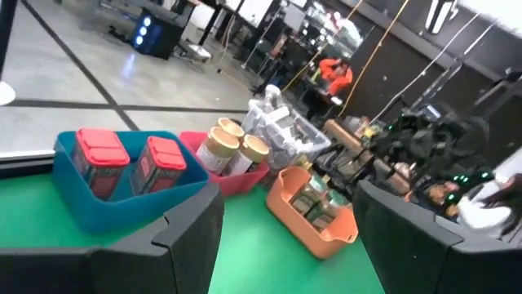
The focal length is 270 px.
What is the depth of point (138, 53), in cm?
340.6
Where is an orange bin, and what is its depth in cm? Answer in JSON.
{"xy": [325, 242], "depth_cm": 52.6}
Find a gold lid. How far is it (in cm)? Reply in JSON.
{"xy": [225, 123], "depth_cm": 53.3}
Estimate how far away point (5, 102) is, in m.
1.557
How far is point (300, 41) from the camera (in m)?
4.850
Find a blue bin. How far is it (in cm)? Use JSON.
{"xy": [102, 216], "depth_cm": 30.6}
